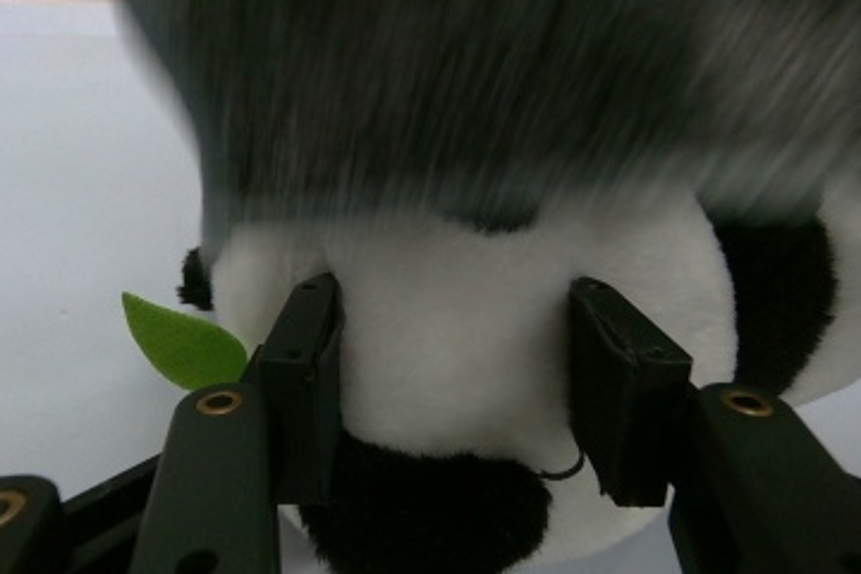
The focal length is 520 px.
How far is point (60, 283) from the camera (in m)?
0.172
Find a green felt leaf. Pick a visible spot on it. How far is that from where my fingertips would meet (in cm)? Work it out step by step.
Where the fingertips would meet: pixel (448, 321), depth ~ 11.4 cm
Green felt leaf: pixel (178, 343), depth ~ 12.4 cm
Ahead = object depth - fingertip depth = 12.4 - 11.4 = 1.0 cm
Right of the fingertips ~ -6.4 cm
Down from the fingertips ~ 0.6 cm
Distance = sqrt(ahead**2 + right**2 + down**2) = sqrt(1.0**2 + (-6.4)**2 + 0.6**2) = 6.5 cm
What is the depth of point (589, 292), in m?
0.086
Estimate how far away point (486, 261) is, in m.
0.088
